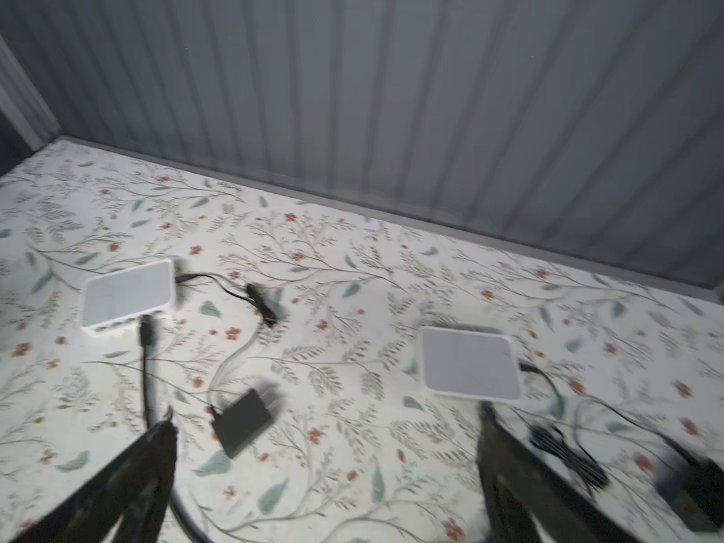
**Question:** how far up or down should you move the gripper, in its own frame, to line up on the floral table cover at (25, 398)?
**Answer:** down 17.2 cm

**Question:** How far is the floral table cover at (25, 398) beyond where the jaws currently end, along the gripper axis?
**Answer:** 16.6 cm

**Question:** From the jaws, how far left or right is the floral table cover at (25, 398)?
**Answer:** left 31.1 cm

